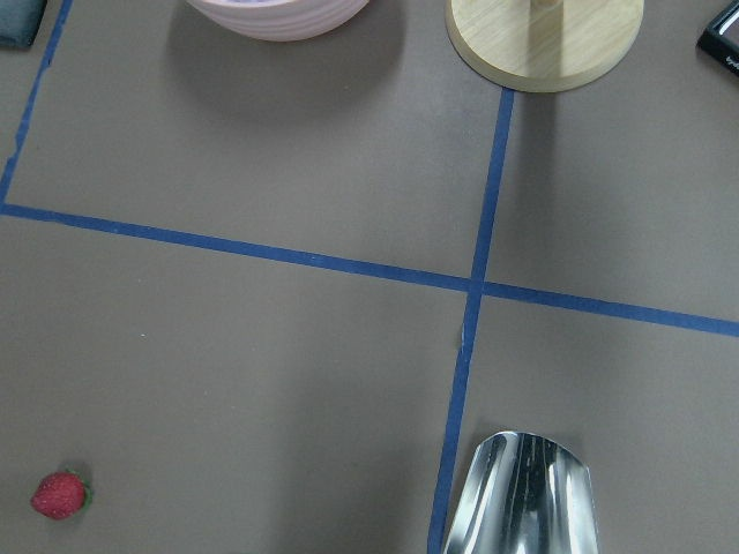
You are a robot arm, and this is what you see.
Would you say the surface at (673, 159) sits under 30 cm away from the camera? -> no
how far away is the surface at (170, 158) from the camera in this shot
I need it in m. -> 0.438 m
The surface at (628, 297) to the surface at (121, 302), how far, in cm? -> 37.8 cm
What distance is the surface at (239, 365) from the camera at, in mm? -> 397 mm
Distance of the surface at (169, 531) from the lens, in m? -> 0.378 m
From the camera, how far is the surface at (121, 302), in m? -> 0.418 m
